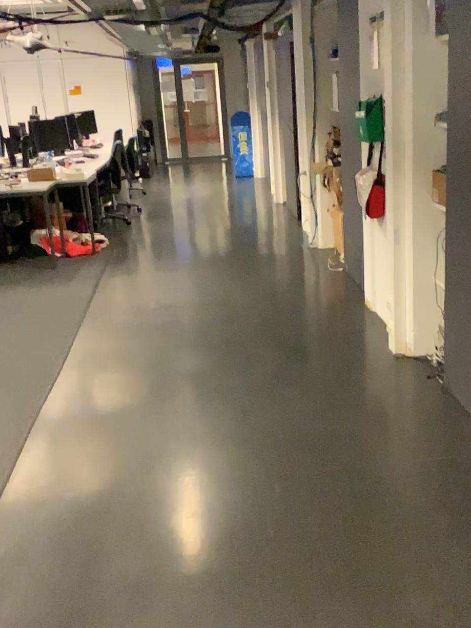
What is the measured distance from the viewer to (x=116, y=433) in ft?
12.3

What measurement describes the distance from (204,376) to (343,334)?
958mm

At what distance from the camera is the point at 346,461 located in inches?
131

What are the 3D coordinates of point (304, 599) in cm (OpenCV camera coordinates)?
(21, 86, 244)

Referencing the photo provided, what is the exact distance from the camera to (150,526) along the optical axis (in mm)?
2934

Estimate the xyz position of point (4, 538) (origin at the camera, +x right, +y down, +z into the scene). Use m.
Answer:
(-0.82, 0.80, 2.93)

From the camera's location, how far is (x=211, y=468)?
3.34 meters

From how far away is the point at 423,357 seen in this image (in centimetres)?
431

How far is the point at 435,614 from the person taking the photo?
231cm

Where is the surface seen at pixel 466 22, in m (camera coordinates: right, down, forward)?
(0.94, -1.19, 3.31)

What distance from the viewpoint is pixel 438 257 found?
408 cm

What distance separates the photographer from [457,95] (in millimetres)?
3468

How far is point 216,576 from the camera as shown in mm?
2594
